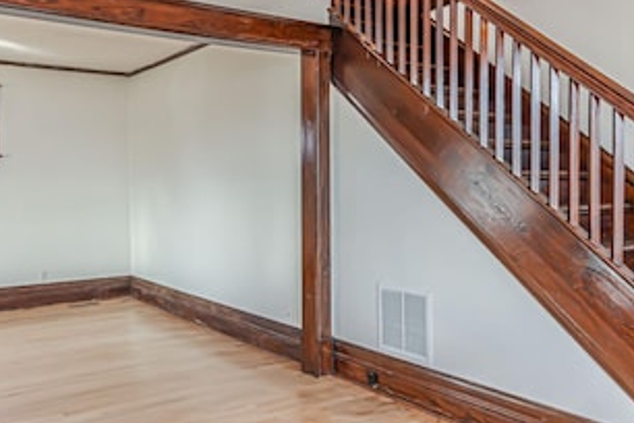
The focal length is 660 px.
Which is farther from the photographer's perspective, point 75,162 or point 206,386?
point 75,162

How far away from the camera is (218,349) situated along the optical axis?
15.6 feet

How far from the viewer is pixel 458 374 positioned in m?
3.45

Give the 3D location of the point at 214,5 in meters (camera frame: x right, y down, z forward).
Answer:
(-0.58, -1.15, 3.60)

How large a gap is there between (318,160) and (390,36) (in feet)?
2.86

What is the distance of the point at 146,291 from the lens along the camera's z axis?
21.3ft

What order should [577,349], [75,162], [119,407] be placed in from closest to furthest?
[577,349] < [119,407] < [75,162]

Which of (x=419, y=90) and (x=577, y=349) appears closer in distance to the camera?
(x=577, y=349)

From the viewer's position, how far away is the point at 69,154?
252 inches

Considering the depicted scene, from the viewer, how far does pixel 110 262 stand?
6.66 metres

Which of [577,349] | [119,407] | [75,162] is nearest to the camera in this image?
[577,349]

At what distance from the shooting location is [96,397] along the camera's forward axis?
3.68 m

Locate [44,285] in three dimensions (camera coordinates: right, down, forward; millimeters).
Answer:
(-2677, 719, 6227)

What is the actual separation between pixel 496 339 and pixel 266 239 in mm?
2021

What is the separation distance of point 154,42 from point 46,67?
61.8 inches

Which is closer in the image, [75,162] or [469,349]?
[469,349]

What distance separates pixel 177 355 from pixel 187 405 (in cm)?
104

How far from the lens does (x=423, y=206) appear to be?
3624 mm

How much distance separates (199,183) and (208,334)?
4.29 ft

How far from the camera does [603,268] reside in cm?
275

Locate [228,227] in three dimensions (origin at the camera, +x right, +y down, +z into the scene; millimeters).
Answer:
(-720, 122, 5233)

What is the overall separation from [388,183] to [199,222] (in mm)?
2298

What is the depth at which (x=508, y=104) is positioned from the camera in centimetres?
413
